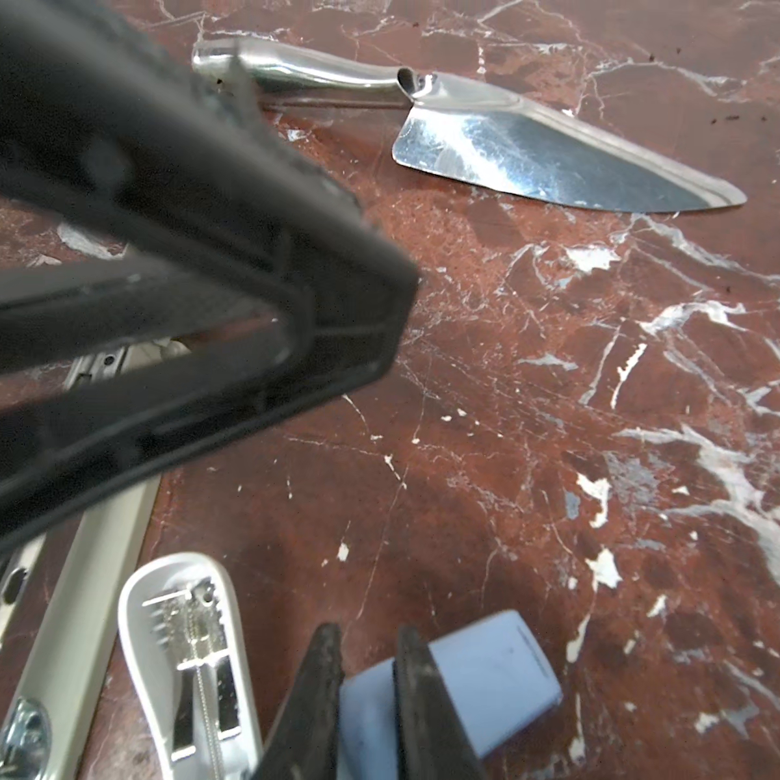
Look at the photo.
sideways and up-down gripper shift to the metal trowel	60 mm to the right, 97 mm up
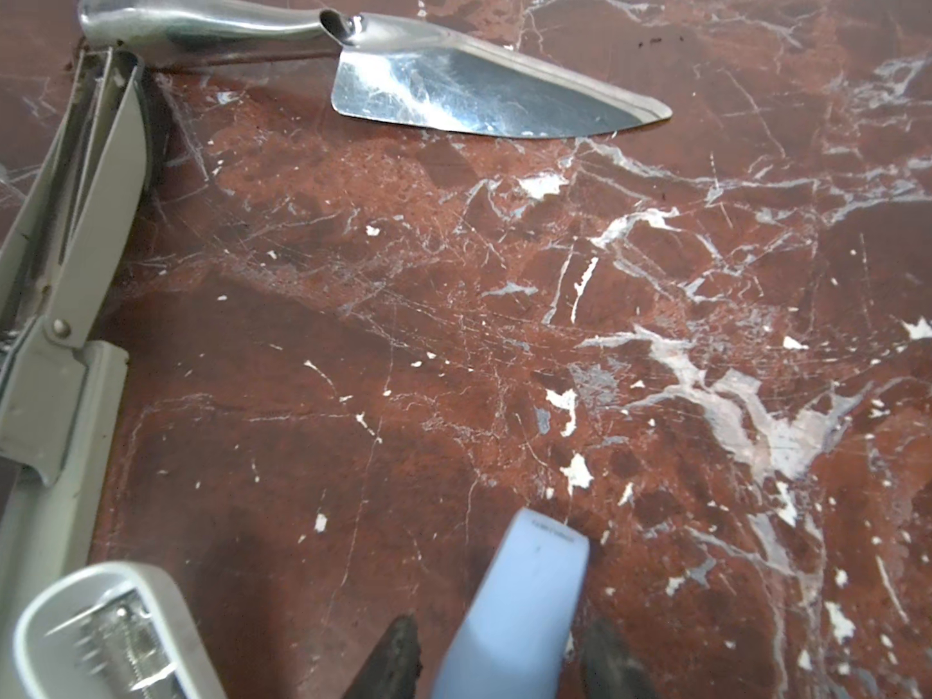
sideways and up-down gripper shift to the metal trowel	31 mm to the left, 118 mm up
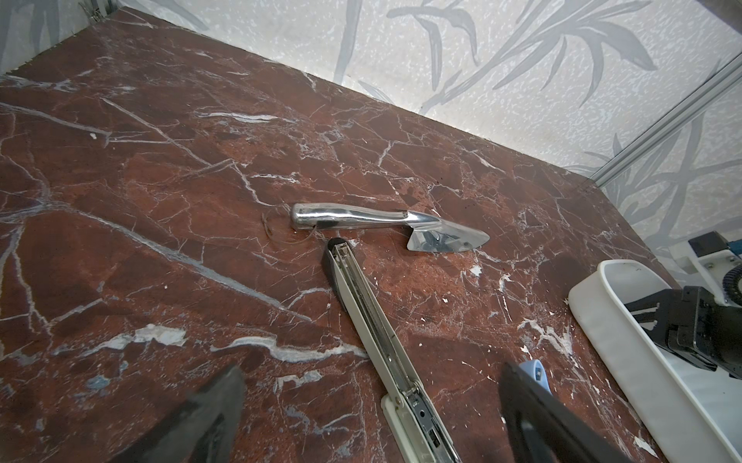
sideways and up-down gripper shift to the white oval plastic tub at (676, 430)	328 mm to the right, 214 mm down
